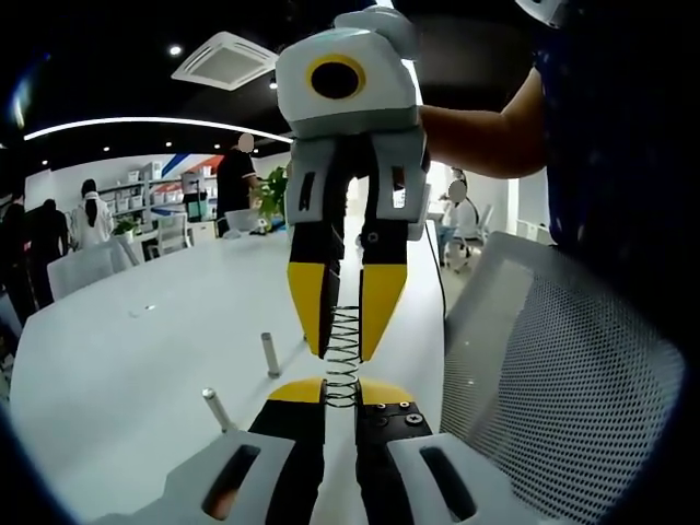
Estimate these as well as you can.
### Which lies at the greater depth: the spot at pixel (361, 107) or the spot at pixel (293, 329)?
the spot at pixel (293, 329)

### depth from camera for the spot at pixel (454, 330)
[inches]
roughly 12.5 inches

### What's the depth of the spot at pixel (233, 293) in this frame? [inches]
roughly 18.8 inches

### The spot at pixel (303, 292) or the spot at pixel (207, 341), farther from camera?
the spot at pixel (207, 341)

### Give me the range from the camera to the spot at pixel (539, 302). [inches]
roughly 7.0 inches

